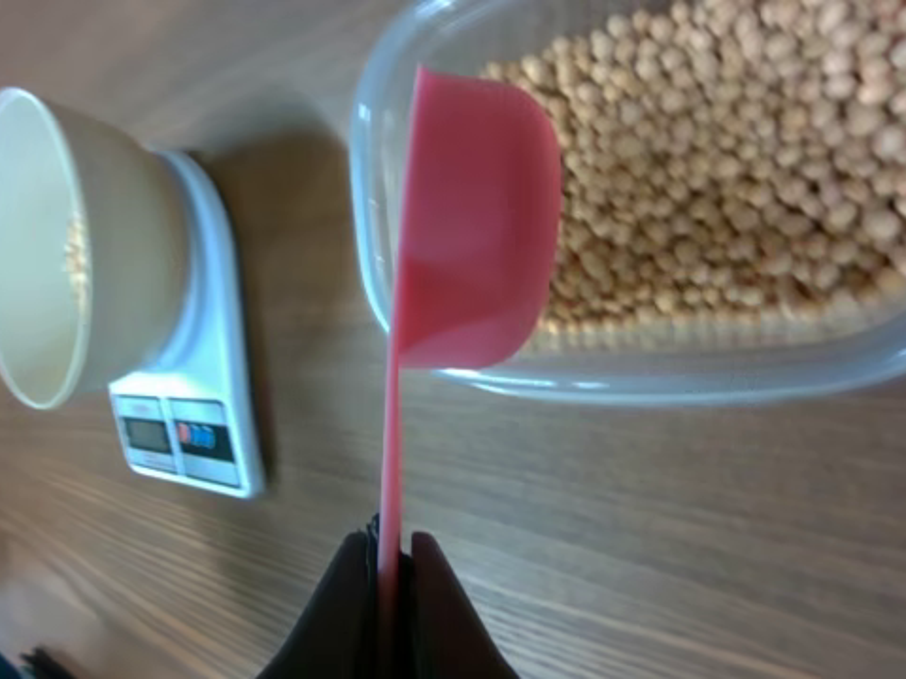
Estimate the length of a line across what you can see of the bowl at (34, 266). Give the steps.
Real size ≈ 13.3 cm
Edge pixels: (76, 114), (76, 391)
Size in pixels = 391 − 114 = 277 px
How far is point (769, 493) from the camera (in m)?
0.195
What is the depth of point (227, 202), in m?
0.370
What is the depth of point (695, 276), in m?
0.177
